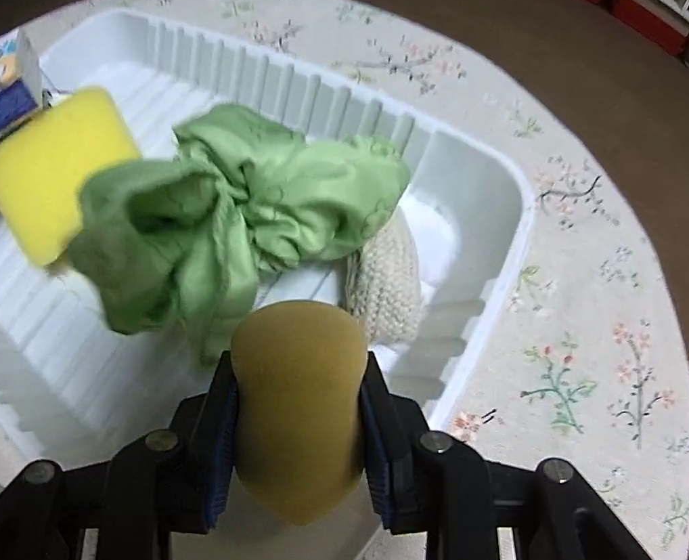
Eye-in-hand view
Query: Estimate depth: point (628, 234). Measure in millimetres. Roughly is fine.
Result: 184 millimetres
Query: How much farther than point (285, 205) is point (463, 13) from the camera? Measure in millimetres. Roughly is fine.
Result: 879 millimetres
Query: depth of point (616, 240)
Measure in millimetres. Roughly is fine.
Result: 182 millimetres
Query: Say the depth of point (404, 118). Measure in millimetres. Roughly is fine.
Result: 165 millimetres
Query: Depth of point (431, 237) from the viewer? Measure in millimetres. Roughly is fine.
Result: 174 millimetres
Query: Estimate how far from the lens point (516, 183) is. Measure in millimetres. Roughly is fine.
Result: 153 millimetres
